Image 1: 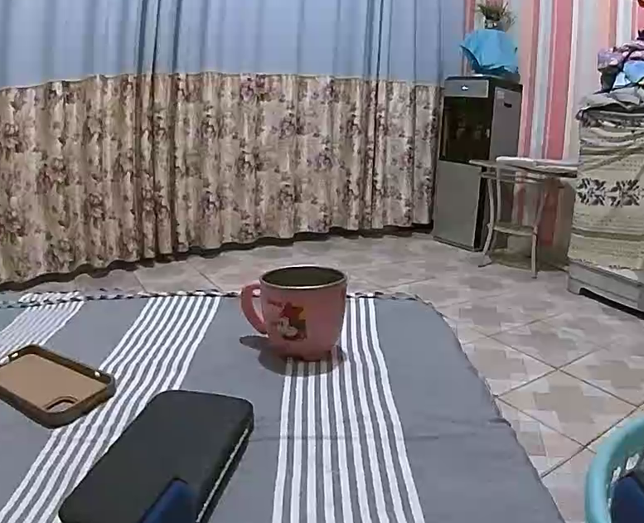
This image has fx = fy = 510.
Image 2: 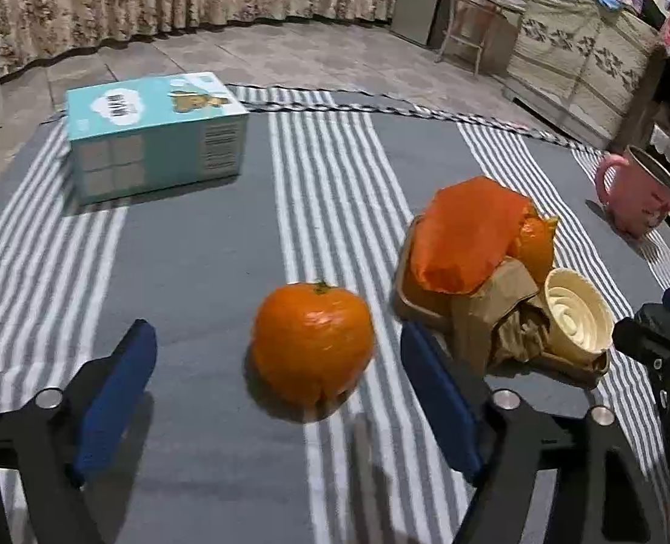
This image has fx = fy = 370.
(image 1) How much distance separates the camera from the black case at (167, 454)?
0.29 metres.

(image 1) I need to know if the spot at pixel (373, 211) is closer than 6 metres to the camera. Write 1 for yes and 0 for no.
1

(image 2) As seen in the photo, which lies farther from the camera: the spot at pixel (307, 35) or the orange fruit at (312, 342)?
The spot at pixel (307, 35).

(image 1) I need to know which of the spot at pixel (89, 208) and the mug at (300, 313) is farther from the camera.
The spot at pixel (89, 208).

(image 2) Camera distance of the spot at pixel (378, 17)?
2.42 metres.

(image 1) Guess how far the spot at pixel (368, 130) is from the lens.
2.96 metres.

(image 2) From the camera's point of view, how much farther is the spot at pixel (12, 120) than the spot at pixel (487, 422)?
0.88 metres.

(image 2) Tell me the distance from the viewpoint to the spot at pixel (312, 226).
0.21 metres.

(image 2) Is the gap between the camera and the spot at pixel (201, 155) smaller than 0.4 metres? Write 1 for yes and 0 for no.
1

